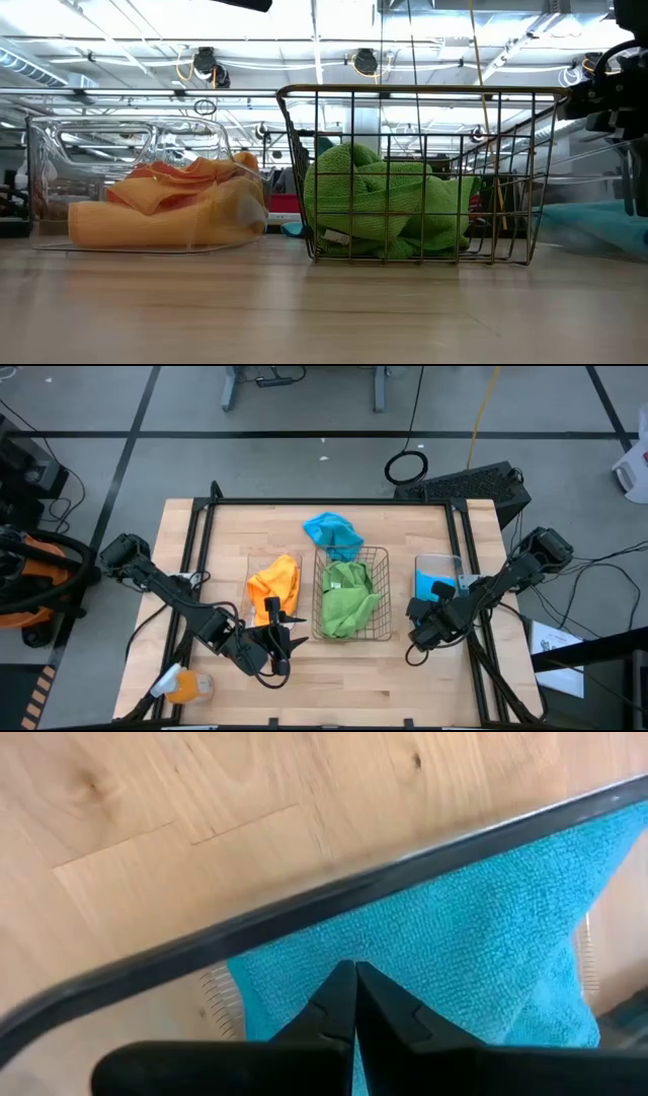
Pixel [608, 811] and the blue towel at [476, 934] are 4.2 in apart.
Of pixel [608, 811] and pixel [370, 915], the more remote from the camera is pixel [608, 811].
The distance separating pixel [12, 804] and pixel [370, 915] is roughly 5.3 in.
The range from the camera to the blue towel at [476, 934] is 5.9 in.
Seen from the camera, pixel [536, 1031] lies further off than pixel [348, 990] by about 3.6 in.
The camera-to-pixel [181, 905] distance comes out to 5.1 in.
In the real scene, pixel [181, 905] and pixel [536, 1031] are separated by 7.3 in, point to point.
